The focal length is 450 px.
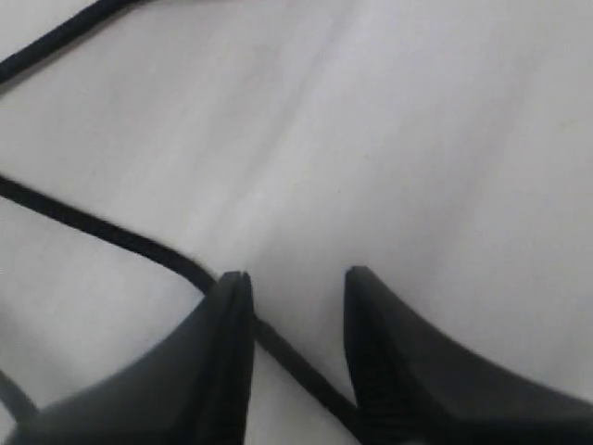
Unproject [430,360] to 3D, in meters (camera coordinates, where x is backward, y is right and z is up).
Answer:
(-0.072, 0.021, -0.025)

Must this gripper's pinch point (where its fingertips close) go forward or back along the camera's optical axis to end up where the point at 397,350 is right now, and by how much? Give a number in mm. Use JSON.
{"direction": "back", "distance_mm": 44}

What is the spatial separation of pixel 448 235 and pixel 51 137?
15.3 centimetres

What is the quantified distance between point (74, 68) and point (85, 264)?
0.249 feet

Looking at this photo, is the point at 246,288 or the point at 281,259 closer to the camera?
the point at 246,288

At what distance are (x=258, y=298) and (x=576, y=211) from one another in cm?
12.1

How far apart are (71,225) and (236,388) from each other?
0.106 metres

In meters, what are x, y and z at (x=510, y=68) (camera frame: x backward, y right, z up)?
(-0.178, 0.083, 0.052)

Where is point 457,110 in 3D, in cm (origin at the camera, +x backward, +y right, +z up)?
(-17.5, 6.2, 3.5)

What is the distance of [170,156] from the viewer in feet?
0.568

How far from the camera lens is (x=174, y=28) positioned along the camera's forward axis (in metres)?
0.181

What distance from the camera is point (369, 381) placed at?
0.301 feet

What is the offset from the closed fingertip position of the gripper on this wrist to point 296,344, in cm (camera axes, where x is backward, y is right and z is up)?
(-4.3, -0.1, -1.9)

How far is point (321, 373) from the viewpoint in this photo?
0.161 m

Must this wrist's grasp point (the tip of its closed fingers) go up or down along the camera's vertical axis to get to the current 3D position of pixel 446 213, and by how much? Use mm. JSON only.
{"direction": "up", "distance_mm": 27}

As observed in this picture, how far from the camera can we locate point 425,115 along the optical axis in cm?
17.5

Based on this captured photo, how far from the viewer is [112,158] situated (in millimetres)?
173

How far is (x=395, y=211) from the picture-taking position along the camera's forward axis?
0.558 ft

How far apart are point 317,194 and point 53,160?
10.0cm

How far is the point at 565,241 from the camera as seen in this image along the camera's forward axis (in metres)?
0.168

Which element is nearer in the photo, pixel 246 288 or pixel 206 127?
pixel 246 288

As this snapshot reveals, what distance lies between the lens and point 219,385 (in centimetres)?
7.5

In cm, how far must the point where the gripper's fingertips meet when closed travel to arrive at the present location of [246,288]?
2.2

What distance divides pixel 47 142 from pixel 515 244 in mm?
178

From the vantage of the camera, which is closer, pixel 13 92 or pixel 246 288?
pixel 246 288
